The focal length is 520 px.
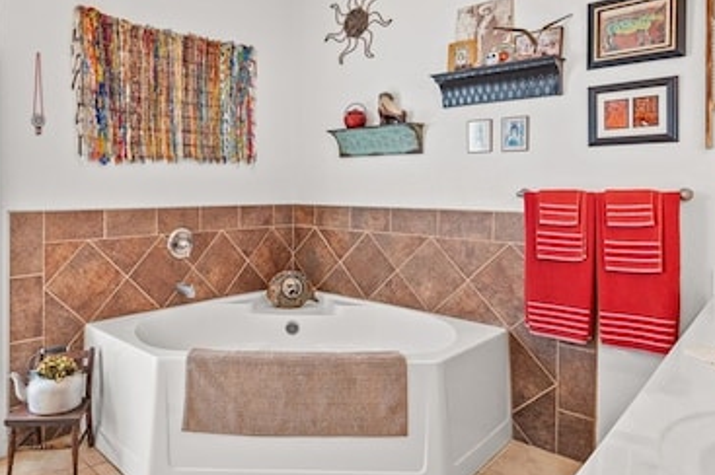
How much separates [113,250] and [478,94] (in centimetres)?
202

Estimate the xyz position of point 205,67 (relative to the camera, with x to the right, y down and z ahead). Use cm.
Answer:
(-90, -101, 288)

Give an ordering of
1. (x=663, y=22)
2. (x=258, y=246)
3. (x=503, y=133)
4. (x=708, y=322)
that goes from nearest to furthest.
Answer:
(x=708, y=322), (x=663, y=22), (x=503, y=133), (x=258, y=246)

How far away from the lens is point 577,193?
7.96ft

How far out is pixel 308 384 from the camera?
209cm

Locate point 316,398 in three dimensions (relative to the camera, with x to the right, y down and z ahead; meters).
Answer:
(-0.18, 0.62, 2.09)

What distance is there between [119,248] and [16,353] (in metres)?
0.67

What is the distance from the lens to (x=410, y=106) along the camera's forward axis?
2969mm

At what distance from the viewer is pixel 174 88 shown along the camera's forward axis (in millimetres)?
2720

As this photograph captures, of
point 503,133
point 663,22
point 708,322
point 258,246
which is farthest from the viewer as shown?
point 258,246

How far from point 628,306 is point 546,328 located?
0.34m

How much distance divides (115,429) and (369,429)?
1.12m

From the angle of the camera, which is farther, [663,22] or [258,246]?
[258,246]

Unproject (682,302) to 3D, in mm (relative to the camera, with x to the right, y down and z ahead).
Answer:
(1244, 240, 2311)

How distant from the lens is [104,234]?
248 centimetres

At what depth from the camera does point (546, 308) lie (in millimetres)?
2539

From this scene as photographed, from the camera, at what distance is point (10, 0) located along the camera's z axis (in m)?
2.05

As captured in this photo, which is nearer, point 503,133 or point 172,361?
point 172,361

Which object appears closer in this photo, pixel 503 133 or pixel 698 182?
pixel 698 182

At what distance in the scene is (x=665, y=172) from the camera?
7.55ft

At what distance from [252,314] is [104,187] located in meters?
1.10

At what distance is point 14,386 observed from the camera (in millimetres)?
2175

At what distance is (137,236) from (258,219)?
0.85m
